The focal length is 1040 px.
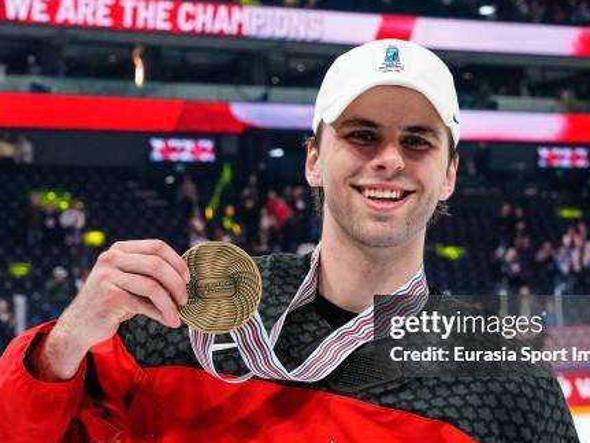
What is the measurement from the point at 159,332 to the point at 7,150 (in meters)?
16.1

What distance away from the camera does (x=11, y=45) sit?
60.1ft

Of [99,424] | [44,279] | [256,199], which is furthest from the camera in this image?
[256,199]

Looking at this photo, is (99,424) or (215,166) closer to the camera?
(99,424)

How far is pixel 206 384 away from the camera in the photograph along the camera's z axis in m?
1.65

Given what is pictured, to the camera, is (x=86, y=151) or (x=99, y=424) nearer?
(x=99, y=424)

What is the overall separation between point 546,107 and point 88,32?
9.12m

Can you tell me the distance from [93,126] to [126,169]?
41.0 inches

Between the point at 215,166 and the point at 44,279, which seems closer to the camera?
the point at 44,279

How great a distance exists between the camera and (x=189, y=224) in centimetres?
1655

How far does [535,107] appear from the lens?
2091 cm

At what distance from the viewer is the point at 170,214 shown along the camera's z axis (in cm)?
1718

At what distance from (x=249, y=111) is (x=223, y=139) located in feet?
2.38

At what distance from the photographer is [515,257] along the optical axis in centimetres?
1575

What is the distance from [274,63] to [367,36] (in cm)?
188

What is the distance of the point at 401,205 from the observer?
161cm

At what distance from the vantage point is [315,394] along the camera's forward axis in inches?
64.7

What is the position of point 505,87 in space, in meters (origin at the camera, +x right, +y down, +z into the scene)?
(4.30, -2.74, 21.31)

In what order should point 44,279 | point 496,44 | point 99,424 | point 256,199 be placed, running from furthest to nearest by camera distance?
point 496,44 → point 256,199 → point 44,279 → point 99,424

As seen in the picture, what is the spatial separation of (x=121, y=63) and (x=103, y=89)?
117 cm

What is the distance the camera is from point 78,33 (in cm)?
1854

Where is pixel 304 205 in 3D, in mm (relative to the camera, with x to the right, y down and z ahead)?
(152, -260, 16555)

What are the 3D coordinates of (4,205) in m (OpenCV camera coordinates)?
(-4.48, -0.25, 16.13)
